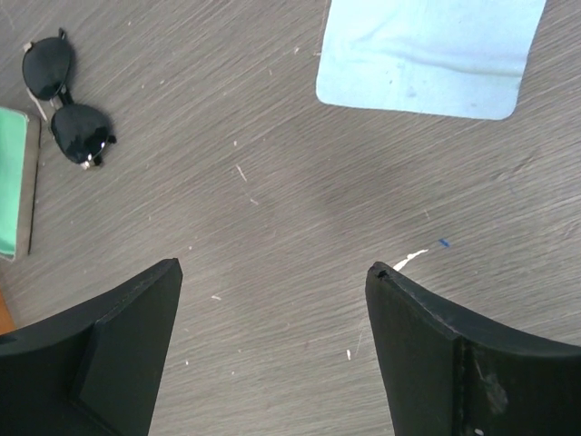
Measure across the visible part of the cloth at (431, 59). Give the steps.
Actual size: about 13.3 cm
Opposite edges: (320, 59), (526, 59)
Size in the image = 526 - 320 = 206 px
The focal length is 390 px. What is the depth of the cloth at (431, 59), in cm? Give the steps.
Depth = focal length * actual size / size in the image = 390 * 13.3 / 206 = 25.2 cm
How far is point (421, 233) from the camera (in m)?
0.280
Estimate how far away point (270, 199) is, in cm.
32.0
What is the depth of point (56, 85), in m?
0.373
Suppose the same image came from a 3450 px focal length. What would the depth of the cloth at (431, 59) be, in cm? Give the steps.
Depth = focal length * actual size / size in the image = 3450 * 13.3 / 206 = 222.7 cm
